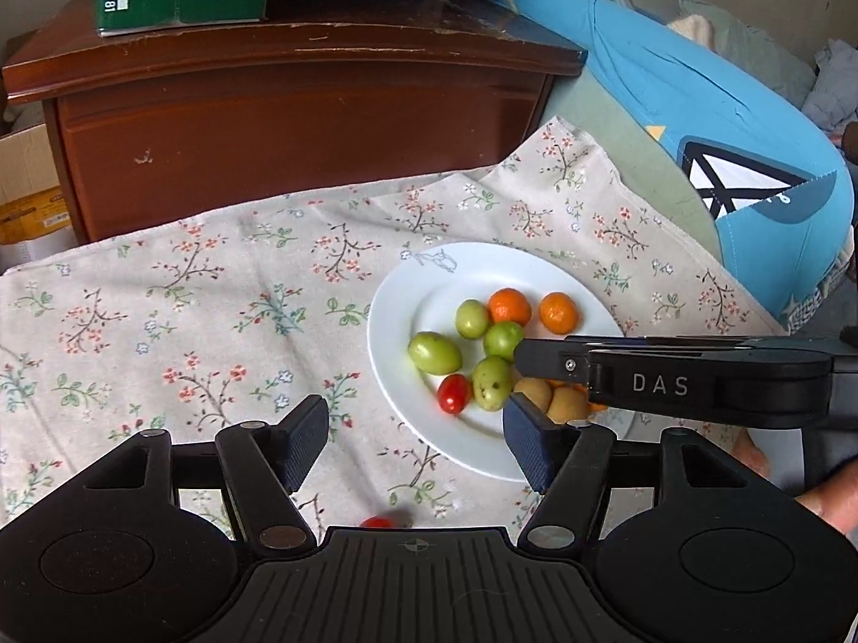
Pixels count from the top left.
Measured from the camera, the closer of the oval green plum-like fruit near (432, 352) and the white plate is the oval green plum-like fruit.
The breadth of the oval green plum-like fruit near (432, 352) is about 0.026 m.
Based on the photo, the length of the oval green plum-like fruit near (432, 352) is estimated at 0.036 m.
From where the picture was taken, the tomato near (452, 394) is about 0.271 m away.
